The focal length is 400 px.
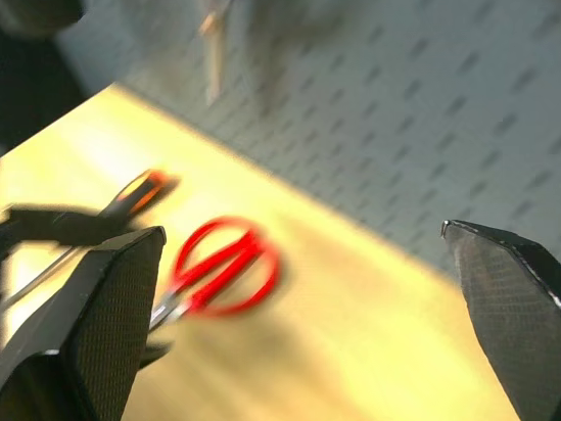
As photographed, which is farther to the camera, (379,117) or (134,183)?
(134,183)

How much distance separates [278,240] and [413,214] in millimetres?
115

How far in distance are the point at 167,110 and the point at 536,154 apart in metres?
0.376

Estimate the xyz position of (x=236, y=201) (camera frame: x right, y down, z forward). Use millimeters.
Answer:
(-41, -8, 378)

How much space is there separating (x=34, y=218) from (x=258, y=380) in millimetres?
180

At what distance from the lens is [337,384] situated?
275mm

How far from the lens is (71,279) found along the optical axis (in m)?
0.073

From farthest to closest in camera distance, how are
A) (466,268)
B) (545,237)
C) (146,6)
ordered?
(146,6) → (545,237) → (466,268)

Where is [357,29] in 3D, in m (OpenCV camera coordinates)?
(0.041, -0.097, 0.213)

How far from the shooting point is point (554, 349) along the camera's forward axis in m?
0.069

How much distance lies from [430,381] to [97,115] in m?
0.459

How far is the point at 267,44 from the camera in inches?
10.56

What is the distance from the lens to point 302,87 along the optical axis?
27.5 centimetres

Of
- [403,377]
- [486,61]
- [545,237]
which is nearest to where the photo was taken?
[486,61]

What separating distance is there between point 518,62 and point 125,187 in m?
0.352

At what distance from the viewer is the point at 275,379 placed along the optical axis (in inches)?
11.09

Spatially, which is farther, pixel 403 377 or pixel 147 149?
pixel 147 149

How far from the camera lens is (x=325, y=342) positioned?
29.3 cm

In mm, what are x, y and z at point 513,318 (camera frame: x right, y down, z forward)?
(45, 21, 79)

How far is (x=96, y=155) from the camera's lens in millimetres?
446

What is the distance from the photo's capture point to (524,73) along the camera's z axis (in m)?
0.176

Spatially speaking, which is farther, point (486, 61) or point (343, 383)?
point (343, 383)

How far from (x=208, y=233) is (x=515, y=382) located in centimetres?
30.2
